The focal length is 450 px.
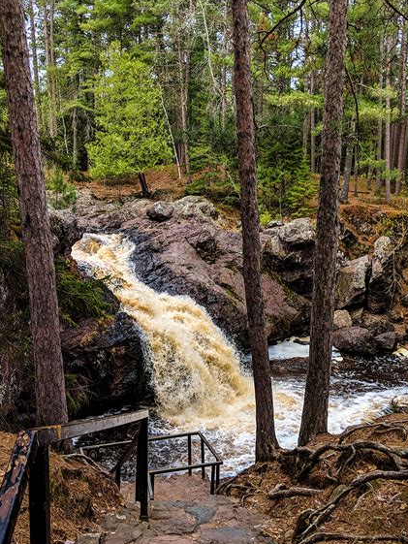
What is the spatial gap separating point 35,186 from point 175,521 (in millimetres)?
4064

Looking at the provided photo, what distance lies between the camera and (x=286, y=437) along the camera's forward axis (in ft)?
34.2

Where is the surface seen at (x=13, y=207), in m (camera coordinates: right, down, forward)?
(-3.15, -1.07, 7.44)

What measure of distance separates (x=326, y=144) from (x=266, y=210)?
55.9 ft

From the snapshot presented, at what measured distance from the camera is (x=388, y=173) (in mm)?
23128

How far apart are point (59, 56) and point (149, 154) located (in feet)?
50.7

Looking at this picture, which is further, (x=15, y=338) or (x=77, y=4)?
(x=77, y=4)

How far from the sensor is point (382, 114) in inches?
780

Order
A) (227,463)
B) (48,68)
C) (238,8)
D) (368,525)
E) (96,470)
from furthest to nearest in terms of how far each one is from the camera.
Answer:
(48,68), (227,463), (238,8), (96,470), (368,525)

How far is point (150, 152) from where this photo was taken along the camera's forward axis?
25.0m

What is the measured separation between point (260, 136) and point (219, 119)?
4086 millimetres

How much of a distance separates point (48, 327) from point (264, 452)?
410 cm

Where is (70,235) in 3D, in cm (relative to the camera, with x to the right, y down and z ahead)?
(-365, -100, 1232)

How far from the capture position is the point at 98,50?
29408mm

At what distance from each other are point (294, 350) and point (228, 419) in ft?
18.5

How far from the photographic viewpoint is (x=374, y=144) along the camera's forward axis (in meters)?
30.4

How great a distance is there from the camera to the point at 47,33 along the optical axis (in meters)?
31.6

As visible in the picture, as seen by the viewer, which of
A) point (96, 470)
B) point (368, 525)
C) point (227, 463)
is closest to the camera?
point (368, 525)

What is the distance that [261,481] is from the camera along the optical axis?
6601mm

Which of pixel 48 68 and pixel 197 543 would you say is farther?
pixel 48 68

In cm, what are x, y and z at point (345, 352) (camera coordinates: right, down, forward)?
(512, 291, 1650)

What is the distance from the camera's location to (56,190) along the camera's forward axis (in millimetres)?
15918

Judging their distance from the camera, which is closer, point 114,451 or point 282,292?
point 114,451
